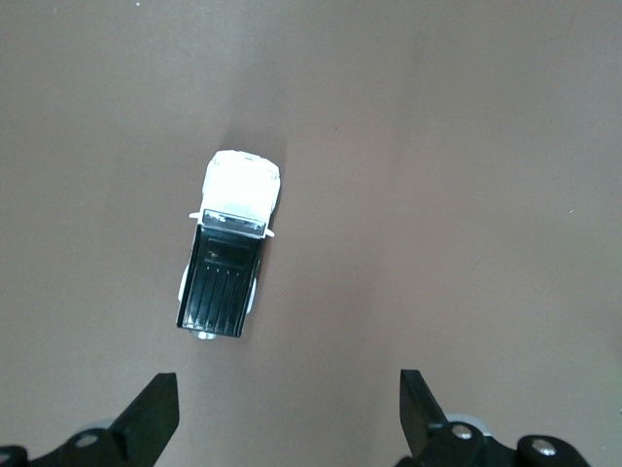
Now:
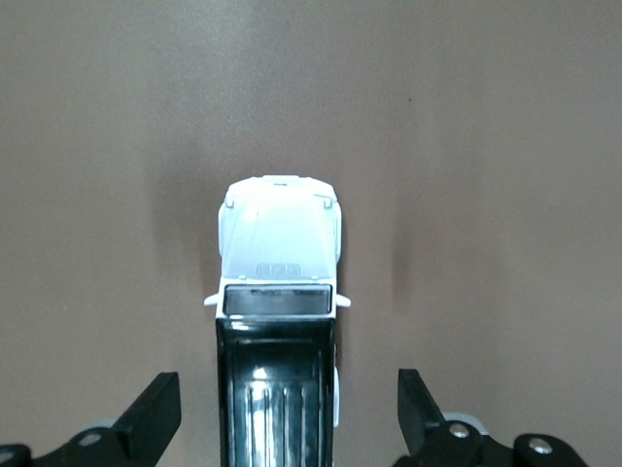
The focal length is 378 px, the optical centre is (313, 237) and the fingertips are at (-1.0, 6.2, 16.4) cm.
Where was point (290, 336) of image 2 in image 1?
[237, 243]
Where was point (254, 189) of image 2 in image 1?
[232, 157]
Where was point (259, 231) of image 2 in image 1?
[230, 182]
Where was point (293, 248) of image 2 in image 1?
[248, 197]
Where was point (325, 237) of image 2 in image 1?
[268, 195]
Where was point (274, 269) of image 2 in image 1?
[235, 207]
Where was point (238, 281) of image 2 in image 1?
[212, 208]
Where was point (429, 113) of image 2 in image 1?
[346, 139]
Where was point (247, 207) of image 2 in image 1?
[226, 167]
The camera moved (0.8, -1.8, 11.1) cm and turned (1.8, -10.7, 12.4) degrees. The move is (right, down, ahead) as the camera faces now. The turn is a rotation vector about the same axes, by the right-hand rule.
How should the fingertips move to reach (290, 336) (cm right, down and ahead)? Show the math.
In image 1: (237, 243)
Lens distortion: small
Without the rotation = (237, 243) rotated by (-1.8, 10.7, -12.4) degrees = (312, 263)
Disparity in y = 263 - 336 = -73 px
Pixels from centre = 263 - 237 = 26 px
Depth = (focal length * move down - pixels from centre * move ahead) / disparity = (378 * (-1.8) - 26 * 11.1) / (-73) = (-680.4 - 288.6) / (-73) = -969 / (-73) = 13.3 cm
Right of the camera = (x - centre x) * depth / focal length = (290 - 313) * 13.3 / 378 = -0.8 cm
Down from the camera = (y - centre y) * depth / focal length = (336 - 237) * 13.3 / 378 = 3.5 cm
Offset = (right, down, depth) - fingertips = (-0.8, 3.5, 13.3) - (-1.0, 6.2, 16.4) = (0.2, -2.7, -3.1) cm
Would the fingertips close on that exact spot? no
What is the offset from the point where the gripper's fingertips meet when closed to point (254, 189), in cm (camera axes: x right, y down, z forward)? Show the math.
In image 1: (232, 157)
Lens distortion: small
Without the rotation = (232, 157) rotated by (-1.8, 10.7, -12.4) degrees = (290, 182)
Disparity in x = 290 - 254 = 36 px
Pixels from centre = 290 - 313 = -23 px
Depth = (focal length * move right - pixels from centre * move ahead) / disparity = (378 * 0.8 - (-23) * 11.1) / 36 = (302.4 - (-255.3)) / 36 = 557.7 / 36 = 15.5 cm
Right of the camera = (x - centre x) * depth / focal length = (254 - 313) * 15.5 / 378 = -2.4 cm
Down from the camera = (y - centre y) * depth / focal length = (189 - 237) * 15.5 / 378 = -2.0 cm
Offset = (right, down, depth) - fingertips = (-2.4, -2.0, 15.5) - (-1.0, 6.2, 16.4) = (-1.4, -8.2, -0.9) cm
Would the fingertips close on that exact spot? no
